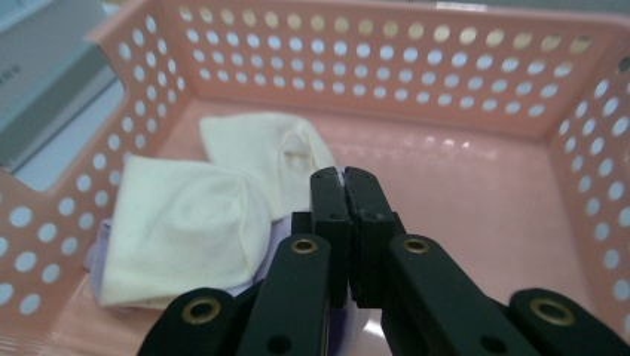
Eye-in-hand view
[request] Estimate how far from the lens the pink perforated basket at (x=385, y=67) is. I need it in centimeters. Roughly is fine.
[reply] 22 cm
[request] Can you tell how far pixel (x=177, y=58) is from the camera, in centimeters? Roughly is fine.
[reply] 24 cm
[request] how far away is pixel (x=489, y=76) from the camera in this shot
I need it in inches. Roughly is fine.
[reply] 8 in
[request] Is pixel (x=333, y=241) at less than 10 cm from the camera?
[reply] yes
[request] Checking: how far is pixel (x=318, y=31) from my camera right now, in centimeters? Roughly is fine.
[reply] 21 cm
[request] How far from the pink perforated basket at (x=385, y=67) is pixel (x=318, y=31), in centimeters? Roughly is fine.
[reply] 5 cm
